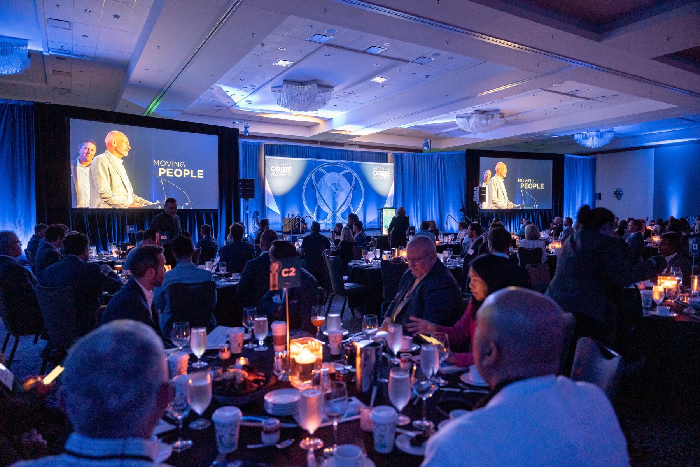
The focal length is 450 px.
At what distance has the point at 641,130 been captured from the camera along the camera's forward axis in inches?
603

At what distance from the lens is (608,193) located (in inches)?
732

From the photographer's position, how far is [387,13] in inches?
218

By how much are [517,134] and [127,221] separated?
12.1 metres

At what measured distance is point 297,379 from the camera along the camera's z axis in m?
1.96

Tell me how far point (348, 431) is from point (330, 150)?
577 inches

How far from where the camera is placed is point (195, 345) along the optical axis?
2.27 metres

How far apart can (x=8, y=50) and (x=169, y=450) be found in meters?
8.67

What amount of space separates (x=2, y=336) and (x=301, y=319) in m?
4.99

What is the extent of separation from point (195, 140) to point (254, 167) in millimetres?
3690

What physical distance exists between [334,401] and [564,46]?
6982 millimetres

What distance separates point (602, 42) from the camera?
6531mm

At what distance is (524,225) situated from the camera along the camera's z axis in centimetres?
1329

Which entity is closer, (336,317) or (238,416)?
(238,416)

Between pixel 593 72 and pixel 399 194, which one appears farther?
pixel 399 194

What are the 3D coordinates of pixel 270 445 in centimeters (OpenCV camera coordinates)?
(-26, 69, 148)

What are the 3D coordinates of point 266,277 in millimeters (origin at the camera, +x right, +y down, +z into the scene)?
(-724, 381, 3922)

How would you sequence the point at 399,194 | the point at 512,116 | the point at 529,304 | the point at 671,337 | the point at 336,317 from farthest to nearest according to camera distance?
the point at 399,194 → the point at 512,116 → the point at 671,337 → the point at 336,317 → the point at 529,304

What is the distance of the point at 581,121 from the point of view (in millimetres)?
13258

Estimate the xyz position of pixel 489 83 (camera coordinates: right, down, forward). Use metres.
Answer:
(2.82, -3.01, 9.15)

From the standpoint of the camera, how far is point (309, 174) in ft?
50.0

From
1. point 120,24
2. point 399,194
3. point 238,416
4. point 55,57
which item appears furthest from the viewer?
point 399,194

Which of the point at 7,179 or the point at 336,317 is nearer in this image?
the point at 336,317
